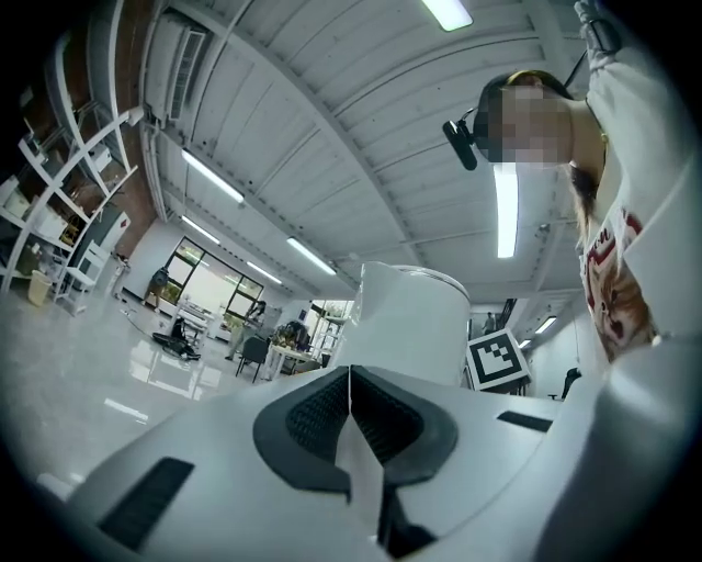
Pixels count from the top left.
<question>How far apart are the surface at (308, 199) and the surface at (256, 350) in real space, point to point?</question>
<answer>281 centimeters</answer>
<question>Check which of the surface at (303, 301) and the surface at (235, 369) is farther from the camera.</question>
<answer>the surface at (303, 301)</answer>
<question>What distance separates the surface at (350, 271) from the camera?</question>
<answer>413 centimeters</answer>
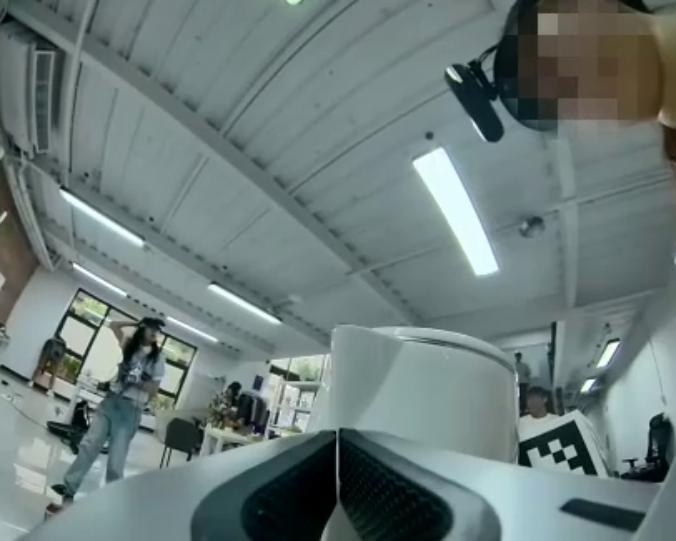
<question>How far apart are the surface at (387, 197) and the surface at (453, 142) in real space, point to point?</question>
<answer>72 centimeters</answer>
<question>Check which of the surface at (287, 292) and the surface at (387, 197) is farther from the camera.</question>
<answer>the surface at (287, 292)</answer>
<question>What distance separates the surface at (152, 183) from the camera?</question>
<answer>242 centimeters</answer>
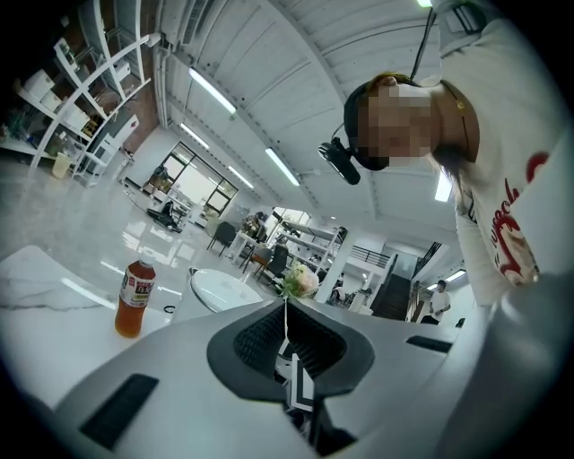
<question>How far apart are the surface at (317, 108) and the surface at (314, 184) in real space, point to point?</question>
<answer>213 centimeters</answer>
<question>Check which of the surface at (314, 184) and the surface at (169, 224) is farther from the camera.</question>
<answer>the surface at (314, 184)</answer>
<question>What distance separates the surface at (266, 131) from the camera?</question>
<answer>269 centimeters</answer>
